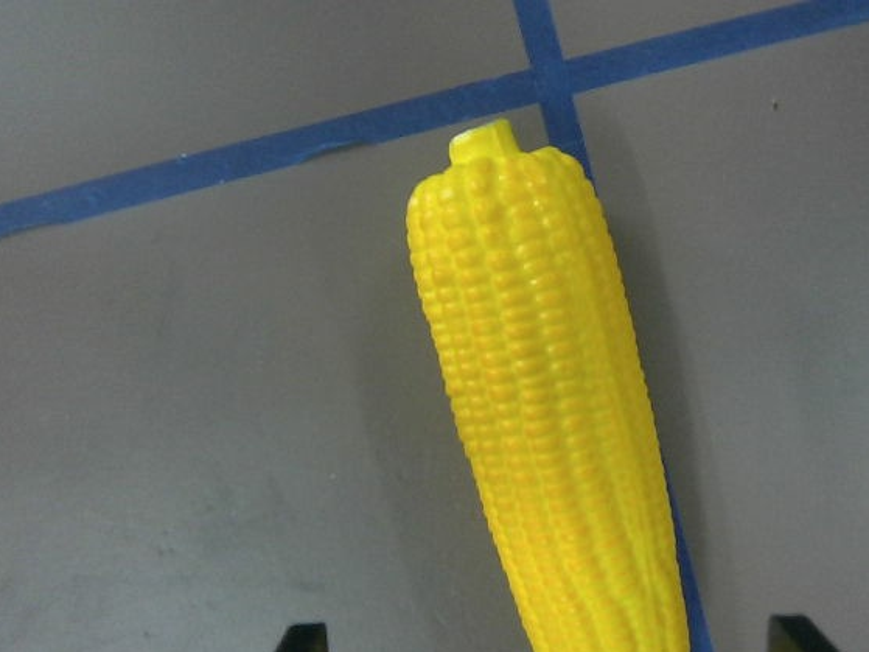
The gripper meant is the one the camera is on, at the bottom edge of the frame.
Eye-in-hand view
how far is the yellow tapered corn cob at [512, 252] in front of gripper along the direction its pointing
1.4 centimeters
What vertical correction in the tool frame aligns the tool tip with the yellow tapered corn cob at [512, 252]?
8.5 centimeters up
